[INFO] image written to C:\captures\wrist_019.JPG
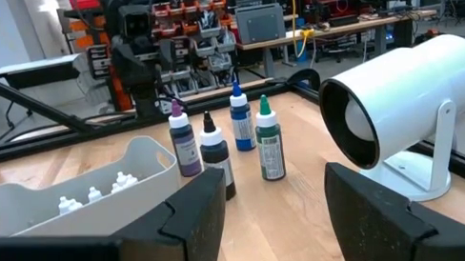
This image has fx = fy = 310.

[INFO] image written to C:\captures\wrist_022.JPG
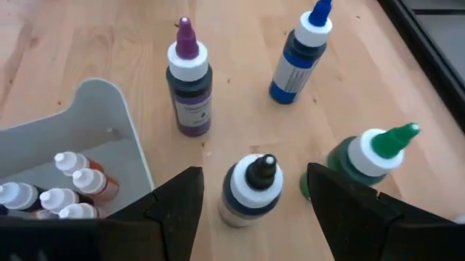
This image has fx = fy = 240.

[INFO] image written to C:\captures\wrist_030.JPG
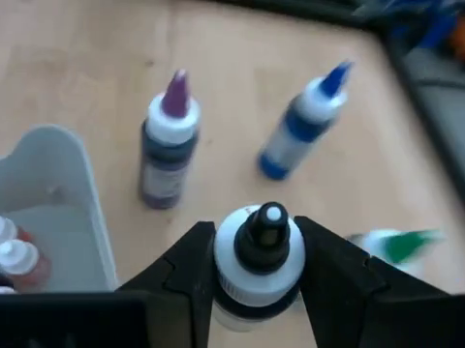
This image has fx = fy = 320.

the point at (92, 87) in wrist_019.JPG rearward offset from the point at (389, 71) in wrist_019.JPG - 7.4 feet.
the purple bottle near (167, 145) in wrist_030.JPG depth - 0.6 feet.
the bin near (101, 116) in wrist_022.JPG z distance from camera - 0.6 feet.
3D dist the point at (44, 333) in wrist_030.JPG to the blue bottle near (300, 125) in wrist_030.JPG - 0.7 feet.
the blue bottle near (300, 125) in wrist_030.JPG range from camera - 0.7 feet.
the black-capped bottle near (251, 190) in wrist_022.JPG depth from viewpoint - 0.4 feet.
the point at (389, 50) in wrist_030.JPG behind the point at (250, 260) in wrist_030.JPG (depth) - 1.1 feet.
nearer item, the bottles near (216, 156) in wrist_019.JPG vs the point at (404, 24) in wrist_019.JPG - The bottles near (216, 156) in wrist_019.JPG.
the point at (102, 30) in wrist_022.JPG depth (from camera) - 0.9 feet.
